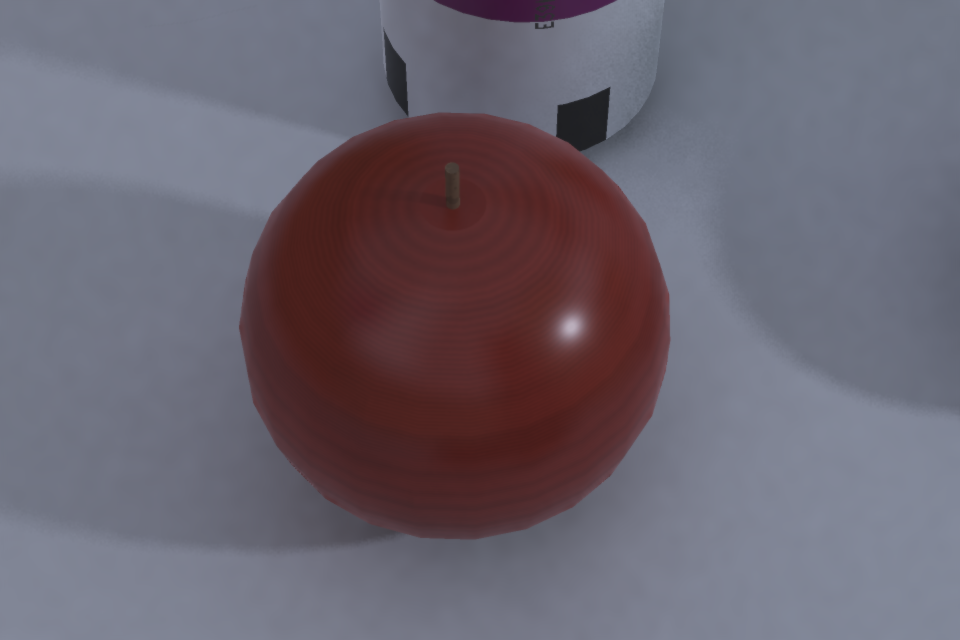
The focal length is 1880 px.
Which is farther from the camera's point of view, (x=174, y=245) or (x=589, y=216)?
(x=174, y=245)

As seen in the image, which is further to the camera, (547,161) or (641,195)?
(641,195)

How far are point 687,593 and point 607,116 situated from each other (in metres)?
0.12

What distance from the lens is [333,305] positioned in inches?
13.21

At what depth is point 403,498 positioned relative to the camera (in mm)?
345

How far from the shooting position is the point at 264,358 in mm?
349

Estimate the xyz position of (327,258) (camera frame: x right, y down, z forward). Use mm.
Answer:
(-27, -11, 339)

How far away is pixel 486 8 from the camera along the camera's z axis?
397 millimetres

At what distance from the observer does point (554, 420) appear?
0.34m

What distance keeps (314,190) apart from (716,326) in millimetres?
110

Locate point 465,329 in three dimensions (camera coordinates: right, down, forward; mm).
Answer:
(-3, 2, 330)

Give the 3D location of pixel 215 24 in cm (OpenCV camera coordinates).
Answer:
(-6.6, -7.4, 47.0)

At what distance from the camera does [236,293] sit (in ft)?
1.39

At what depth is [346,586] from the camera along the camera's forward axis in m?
0.38

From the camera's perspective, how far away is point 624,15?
40.9 centimetres

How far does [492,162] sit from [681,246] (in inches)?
3.76

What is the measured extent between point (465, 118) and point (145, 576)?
114 mm

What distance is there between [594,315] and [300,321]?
0.05 m

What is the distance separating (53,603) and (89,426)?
1.64 inches

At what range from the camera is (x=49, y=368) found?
1.351 ft
